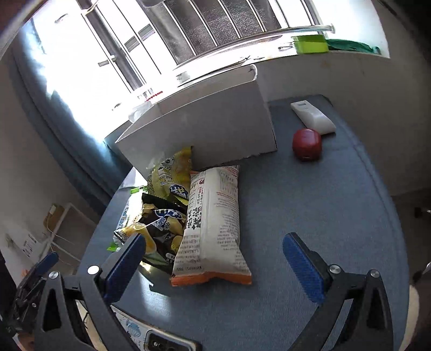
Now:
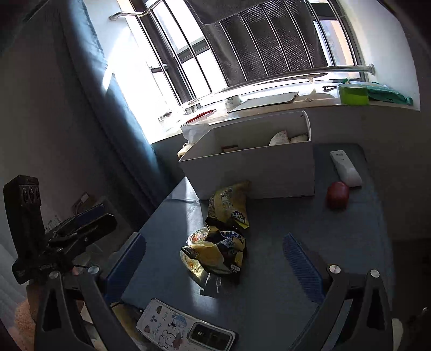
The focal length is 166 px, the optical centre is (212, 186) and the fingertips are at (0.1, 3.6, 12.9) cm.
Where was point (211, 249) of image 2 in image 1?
[140, 233]
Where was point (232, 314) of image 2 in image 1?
[189, 317]
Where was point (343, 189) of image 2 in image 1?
[312, 136]
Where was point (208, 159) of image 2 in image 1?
[143, 131]
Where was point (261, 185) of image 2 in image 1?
[209, 149]
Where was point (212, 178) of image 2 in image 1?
[152, 152]
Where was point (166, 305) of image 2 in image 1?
[119, 310]
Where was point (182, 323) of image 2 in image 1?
[136, 331]
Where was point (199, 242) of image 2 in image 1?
[131, 224]
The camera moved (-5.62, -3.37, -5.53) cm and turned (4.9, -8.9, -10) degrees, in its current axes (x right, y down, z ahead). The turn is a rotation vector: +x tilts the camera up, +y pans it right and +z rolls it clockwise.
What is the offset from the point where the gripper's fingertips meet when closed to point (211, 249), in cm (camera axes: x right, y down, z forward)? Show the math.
In image 1: (140, 233)
Lens distortion: too large to triangulate
Estimated depth ≈ 22.7 cm
Right of the camera ≈ -0.2 cm
Down from the camera ≈ 9.1 cm
Offset = (right, down, depth) - fingertips = (-0.2, 9.1, 22.7) - (0.1, 3.6, 12.9) = (-0.3, 5.5, 9.8) cm
Between the fingers? no
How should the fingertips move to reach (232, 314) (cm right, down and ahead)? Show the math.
In image 1: (189, 317)
Lens distortion: too large to triangulate
Estimated depth ≈ 18.1 cm
Right of the camera ≈ 2.8 cm
Down from the camera ≈ 17.8 cm
Offset = (right, down, depth) - fingertips = (2.8, 17.8, 18.1) - (0.1, 3.6, 12.9) = (2.7, 14.2, 5.2) cm
Between the fingers? no
